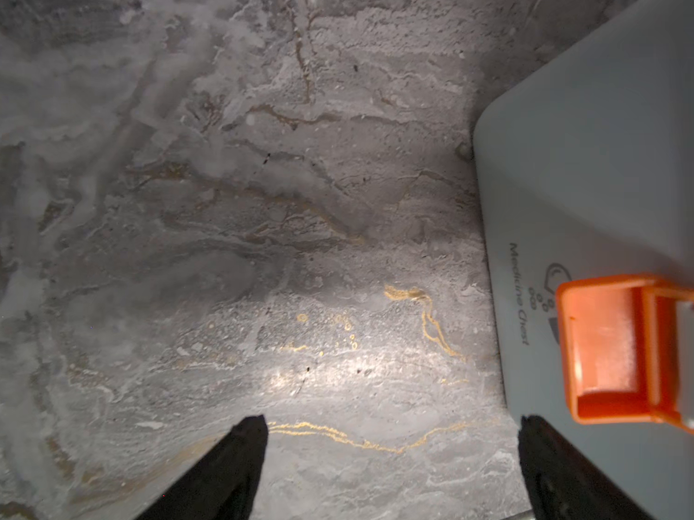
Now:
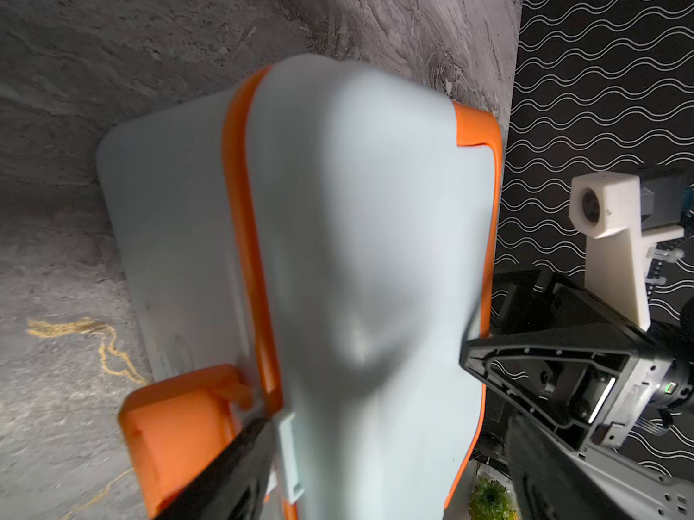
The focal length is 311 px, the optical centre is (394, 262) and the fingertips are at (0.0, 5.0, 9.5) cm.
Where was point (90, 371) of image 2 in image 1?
[416, 333]
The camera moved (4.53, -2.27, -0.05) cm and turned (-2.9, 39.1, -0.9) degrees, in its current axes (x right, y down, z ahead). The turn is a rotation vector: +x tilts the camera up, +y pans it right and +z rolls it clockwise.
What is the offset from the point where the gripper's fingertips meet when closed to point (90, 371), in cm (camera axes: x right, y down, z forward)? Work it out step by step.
In image 1: (416, 333)
Lens distortion: small
Without the rotation = (416, 333) rotated by (2.9, -39.1, 0.9) degrees = (176, 328)
Parallax in x = 176 − 90 = 86 px
Pixels from centre = 176 − 394 = -218 px
Depth = (focal length × move right − pixels from centre × move ahead) ÷ parallax = (311 × 4.53 − (-218) × (-0.05)) ÷ 86 = (1408.83 − 10.9) ÷ 86 = 1397.93 ÷ 86 = 16.3 cm
Right of the camera ≈ -15.9 cm
Down from the camera ≈ 5.4 cm
Offset = (right, down, depth) − fingertips = (-15.9, 5.4, 16.3) − (0.0, 5.0, 9.5) = (-15.9, 0.4, 6.8) cm
Between the fingers? no
